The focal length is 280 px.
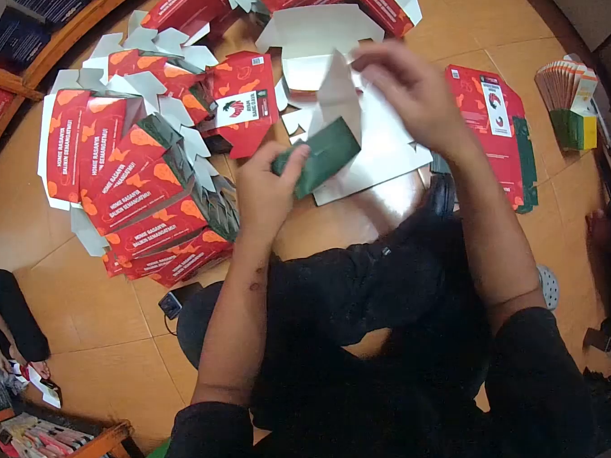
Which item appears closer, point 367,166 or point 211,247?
point 211,247

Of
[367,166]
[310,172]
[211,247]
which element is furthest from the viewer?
[367,166]

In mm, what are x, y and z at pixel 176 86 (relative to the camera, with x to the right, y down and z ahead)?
(-212, -243, 388)

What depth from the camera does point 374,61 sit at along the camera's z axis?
0.226m

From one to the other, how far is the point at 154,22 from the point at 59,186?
40.7cm

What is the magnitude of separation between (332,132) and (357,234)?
0.307m

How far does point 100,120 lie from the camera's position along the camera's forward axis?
0.278 m

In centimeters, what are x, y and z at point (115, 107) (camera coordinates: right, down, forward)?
(-25.2, -16.7, 28.4)

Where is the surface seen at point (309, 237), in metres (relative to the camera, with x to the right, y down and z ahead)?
(0.009, 0.019, 0.600)

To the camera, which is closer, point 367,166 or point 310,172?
point 310,172

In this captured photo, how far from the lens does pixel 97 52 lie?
37.8cm

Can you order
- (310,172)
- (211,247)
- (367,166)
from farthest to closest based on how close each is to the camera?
(367,166)
(211,247)
(310,172)

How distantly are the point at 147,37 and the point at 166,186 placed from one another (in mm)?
365

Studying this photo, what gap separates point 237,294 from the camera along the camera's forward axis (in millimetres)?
327

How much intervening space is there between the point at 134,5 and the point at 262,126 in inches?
37.20

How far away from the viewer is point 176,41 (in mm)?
421

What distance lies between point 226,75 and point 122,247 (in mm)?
415

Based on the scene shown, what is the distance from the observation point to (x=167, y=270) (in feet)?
1.467

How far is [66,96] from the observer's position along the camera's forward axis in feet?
0.798

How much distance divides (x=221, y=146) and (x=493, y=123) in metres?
0.665

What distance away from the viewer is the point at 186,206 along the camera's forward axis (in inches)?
14.62

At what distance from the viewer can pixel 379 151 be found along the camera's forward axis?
1.835ft

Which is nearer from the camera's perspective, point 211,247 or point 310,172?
point 310,172
